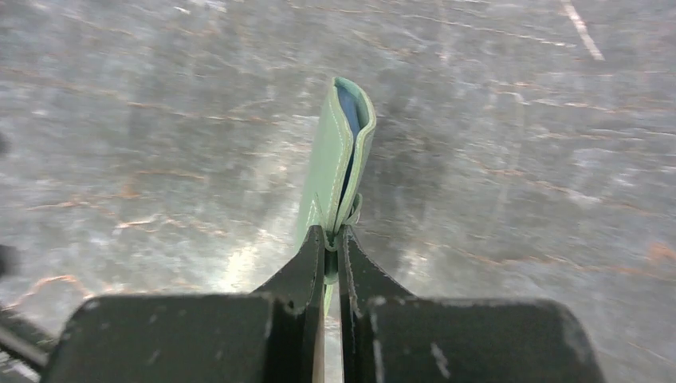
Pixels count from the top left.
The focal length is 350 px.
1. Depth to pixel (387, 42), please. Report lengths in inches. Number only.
9.9
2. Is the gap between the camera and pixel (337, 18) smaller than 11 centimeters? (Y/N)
N
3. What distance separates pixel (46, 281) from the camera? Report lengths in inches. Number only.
11.2
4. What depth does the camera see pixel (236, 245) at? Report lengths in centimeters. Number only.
26.2
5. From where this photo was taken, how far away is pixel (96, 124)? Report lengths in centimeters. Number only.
28.1
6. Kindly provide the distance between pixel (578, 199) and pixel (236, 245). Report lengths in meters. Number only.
0.245
